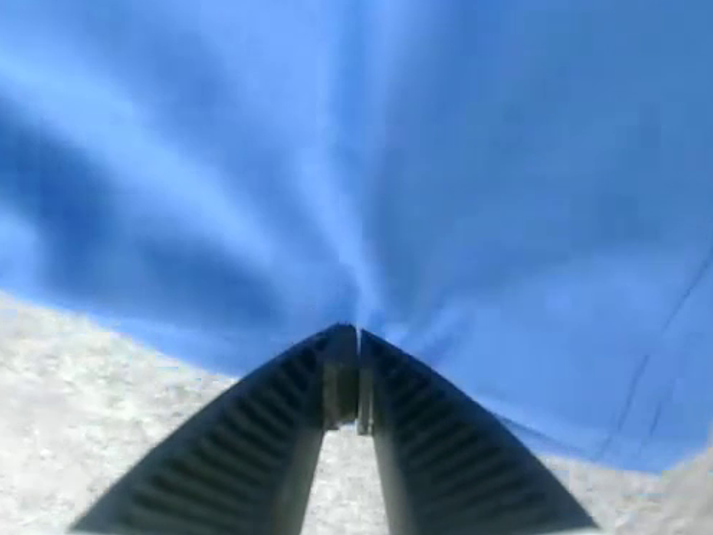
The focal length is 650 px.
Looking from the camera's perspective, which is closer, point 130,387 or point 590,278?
point 590,278

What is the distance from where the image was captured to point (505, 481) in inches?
3.51

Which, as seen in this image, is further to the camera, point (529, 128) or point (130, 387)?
point (130, 387)

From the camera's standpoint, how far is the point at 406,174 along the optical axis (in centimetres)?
12.5

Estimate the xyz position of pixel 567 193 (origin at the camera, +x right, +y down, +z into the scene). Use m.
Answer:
(0.041, -0.014, 0.123)

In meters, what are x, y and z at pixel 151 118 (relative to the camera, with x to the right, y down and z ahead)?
(-0.038, -0.028, 0.124)

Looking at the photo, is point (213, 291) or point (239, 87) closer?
point (239, 87)

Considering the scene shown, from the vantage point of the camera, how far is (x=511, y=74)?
11.1 centimetres

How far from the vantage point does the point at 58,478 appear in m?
0.203

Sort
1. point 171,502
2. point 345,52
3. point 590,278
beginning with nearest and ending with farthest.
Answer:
1. point 171,502
2. point 345,52
3. point 590,278

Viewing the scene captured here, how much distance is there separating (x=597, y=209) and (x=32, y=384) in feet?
0.481

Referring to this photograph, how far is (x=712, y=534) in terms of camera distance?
191 millimetres

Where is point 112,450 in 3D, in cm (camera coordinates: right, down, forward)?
(-6.9, 5.2, 19.2)

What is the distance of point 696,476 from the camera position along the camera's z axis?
0.573ft

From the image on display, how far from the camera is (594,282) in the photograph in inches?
5.32

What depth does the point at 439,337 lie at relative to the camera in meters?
0.147

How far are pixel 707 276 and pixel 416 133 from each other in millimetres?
68

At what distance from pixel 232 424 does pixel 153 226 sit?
0.053 m

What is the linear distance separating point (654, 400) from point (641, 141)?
0.068m

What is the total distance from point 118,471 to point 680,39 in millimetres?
184

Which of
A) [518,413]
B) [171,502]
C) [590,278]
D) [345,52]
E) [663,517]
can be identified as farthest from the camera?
[663,517]

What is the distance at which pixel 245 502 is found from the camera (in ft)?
0.288

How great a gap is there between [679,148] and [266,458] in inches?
3.53
